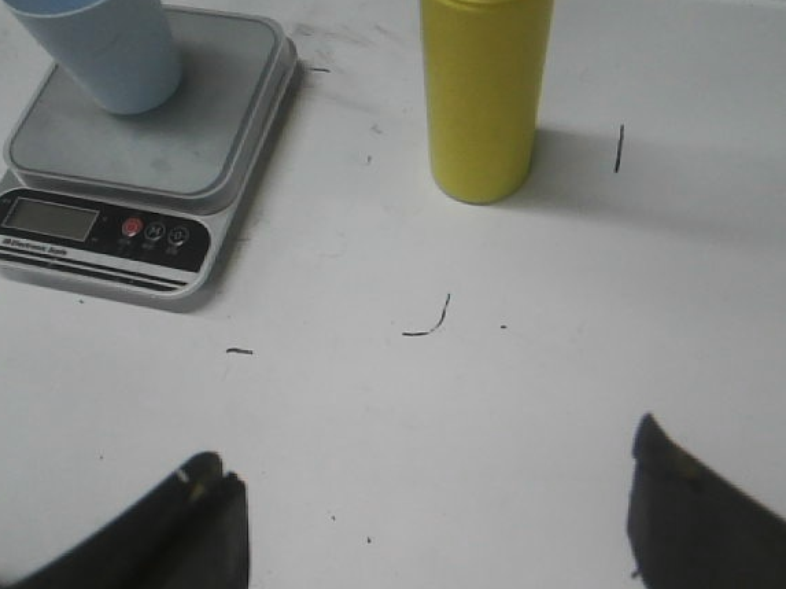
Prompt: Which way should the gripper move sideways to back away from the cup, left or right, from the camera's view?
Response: right

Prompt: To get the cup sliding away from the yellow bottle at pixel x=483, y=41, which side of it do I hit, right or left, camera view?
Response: right

